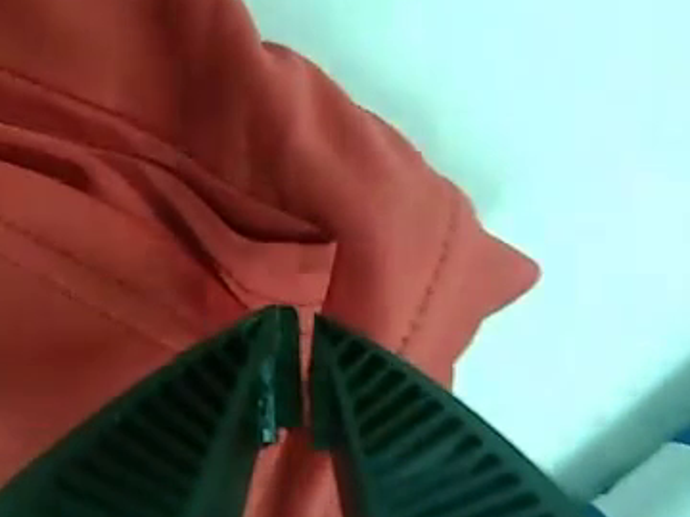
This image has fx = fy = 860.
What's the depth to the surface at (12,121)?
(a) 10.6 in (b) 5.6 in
b
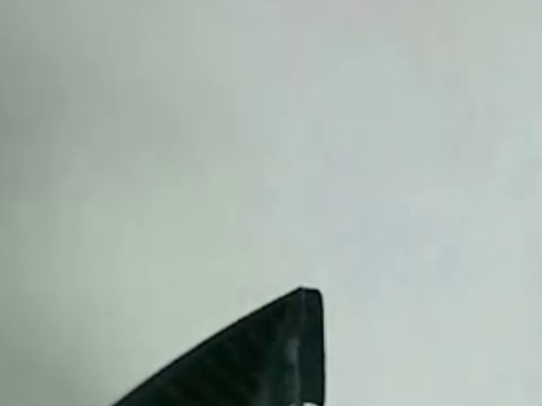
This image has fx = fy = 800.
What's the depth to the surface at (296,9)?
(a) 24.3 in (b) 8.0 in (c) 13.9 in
b
